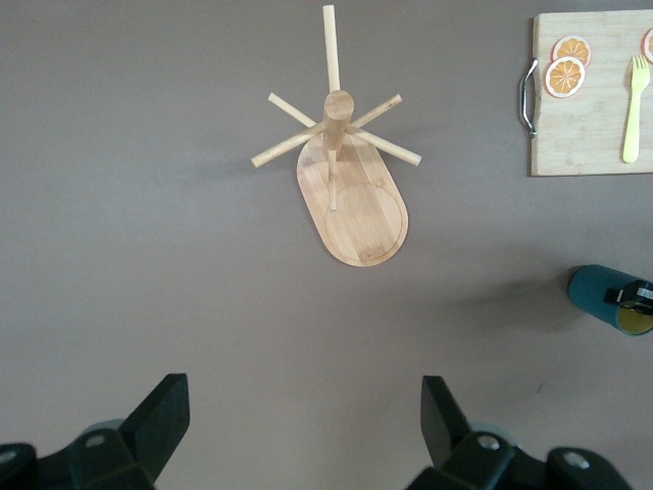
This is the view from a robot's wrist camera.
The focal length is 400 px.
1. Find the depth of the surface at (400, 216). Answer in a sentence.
I'd say 0.612 m.
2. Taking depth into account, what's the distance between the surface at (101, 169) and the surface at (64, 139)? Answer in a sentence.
I'd say 0.070 m.
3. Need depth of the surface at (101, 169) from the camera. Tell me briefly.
About 0.600 m from the camera.
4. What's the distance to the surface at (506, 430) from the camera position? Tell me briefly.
Approximately 0.664 m.
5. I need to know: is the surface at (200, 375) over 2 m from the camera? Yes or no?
No.
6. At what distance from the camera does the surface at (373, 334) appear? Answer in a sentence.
The surface at (373, 334) sits about 0.640 m away.
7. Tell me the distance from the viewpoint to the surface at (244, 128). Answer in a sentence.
That's 0.601 m.
